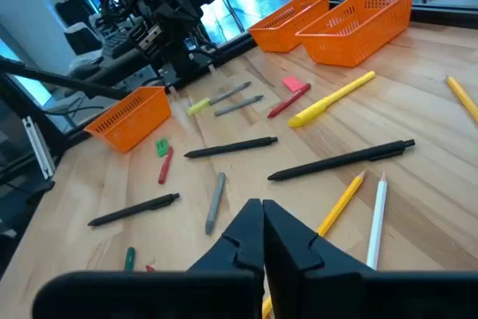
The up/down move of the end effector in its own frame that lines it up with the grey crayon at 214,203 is 10.0 centimetres down.
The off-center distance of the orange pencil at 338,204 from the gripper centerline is 7.8 centimetres right.
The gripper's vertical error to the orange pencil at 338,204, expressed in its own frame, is 6.7 centimetres down.
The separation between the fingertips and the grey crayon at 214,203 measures 21.5 centimetres.
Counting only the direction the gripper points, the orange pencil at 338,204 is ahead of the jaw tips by 12.6 centimetres.
